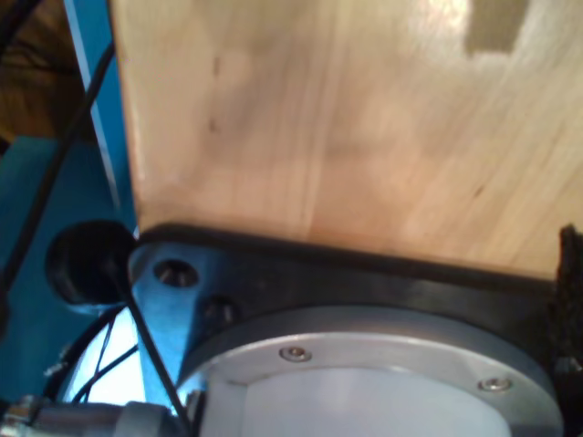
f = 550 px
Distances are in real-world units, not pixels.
The Euclidean distance from the spot at 39,400 to the spot at 283,92 measures 0.112 meters.
The straight-line distance between the spot at 438,297 and the spot at 284,403 is 0.048 meters.
The distance from the camera to the spot at 438,297 is 0.142 meters.
The z-distance from the camera to the spot at 546,45 is 0.100 meters.
The real-world distance between the spot at 546,45 and the spot at 275,39 is approximately 0.049 meters.
The spot at 275,39 sits 0.104 meters from the camera.
Given the spot at 39,400 and the spot at 283,92, the farther one from the lens is the spot at 39,400.
The camera sees the spot at 210,311 at a depth of 0.155 meters.
